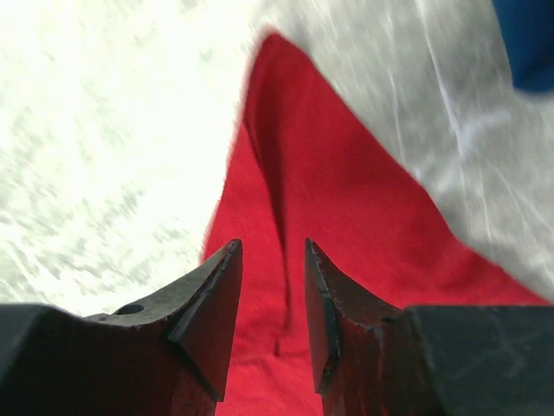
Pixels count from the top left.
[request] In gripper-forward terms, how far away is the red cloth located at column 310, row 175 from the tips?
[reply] About 4.2 centimeters
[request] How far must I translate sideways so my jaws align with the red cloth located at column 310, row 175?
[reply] Right: 1.8 centimeters
